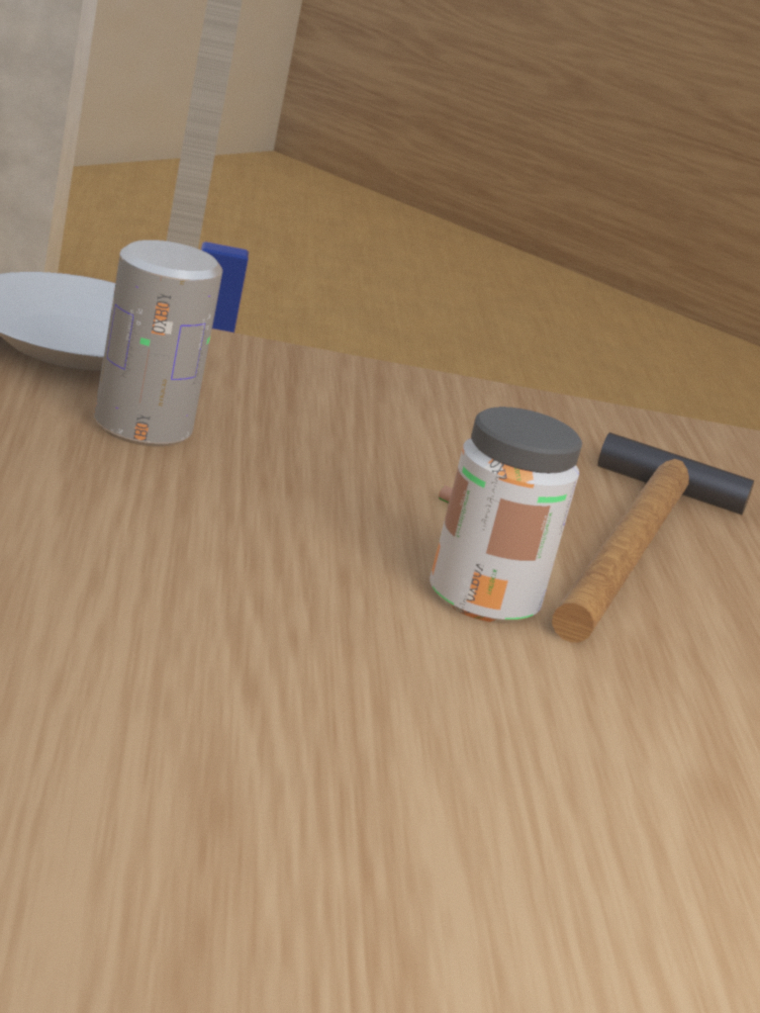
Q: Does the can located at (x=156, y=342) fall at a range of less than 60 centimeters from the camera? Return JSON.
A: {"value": false}
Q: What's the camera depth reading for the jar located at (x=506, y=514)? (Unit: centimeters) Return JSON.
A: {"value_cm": 100.2}
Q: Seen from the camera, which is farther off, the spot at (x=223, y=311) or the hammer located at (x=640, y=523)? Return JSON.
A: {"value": "spot at (x=223, y=311)"}
